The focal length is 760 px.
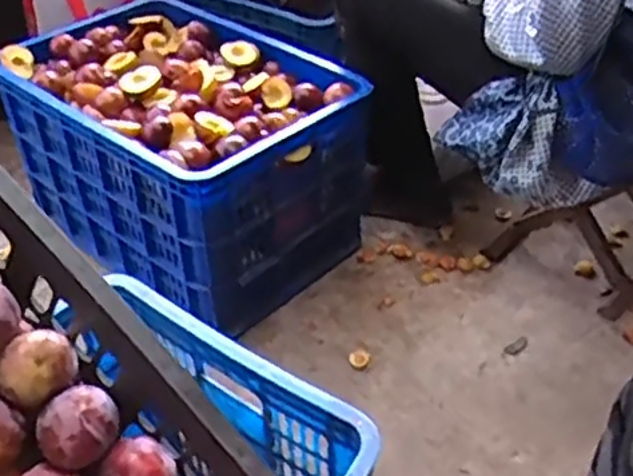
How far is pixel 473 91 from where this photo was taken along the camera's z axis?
44.50 inches

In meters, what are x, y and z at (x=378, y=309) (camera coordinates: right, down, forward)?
(0.101, 0.116, 1.243)

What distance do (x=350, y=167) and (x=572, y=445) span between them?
535 mm

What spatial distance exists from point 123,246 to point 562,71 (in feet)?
2.343

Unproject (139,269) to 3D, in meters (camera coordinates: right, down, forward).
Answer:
(-0.281, 0.050, 1.212)

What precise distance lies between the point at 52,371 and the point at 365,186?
34.22 inches

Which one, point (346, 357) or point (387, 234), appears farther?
point (387, 234)

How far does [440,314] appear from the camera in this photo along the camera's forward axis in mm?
1233

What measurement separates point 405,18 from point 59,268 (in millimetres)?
760

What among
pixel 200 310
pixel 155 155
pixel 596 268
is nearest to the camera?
pixel 155 155

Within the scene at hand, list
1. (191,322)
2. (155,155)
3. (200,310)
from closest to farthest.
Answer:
(191,322)
(155,155)
(200,310)

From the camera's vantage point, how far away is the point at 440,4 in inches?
42.84

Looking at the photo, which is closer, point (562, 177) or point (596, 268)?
point (562, 177)

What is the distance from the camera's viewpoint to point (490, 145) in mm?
1099

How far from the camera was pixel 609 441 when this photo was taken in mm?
552

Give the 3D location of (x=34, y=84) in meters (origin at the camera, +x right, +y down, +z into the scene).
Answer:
(-0.434, -0.235, 1.162)

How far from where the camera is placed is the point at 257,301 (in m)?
1.147

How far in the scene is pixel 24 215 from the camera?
1.761ft

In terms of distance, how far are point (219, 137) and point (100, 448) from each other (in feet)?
1.968

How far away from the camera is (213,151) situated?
3.476 ft

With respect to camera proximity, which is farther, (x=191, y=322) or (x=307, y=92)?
(x=307, y=92)

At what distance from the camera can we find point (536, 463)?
102.3 cm

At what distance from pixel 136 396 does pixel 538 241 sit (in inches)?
38.75
